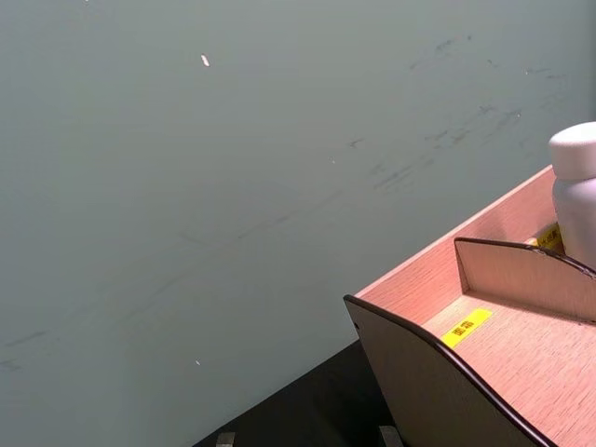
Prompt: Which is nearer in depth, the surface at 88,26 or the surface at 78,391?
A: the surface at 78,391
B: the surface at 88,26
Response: B

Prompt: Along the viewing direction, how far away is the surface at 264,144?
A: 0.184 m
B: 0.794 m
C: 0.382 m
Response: C

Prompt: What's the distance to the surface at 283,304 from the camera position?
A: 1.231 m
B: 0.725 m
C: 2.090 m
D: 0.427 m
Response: D

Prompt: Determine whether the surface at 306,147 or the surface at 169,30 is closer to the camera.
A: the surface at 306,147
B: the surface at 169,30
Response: B

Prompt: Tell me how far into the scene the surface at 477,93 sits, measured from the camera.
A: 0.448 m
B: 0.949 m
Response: A

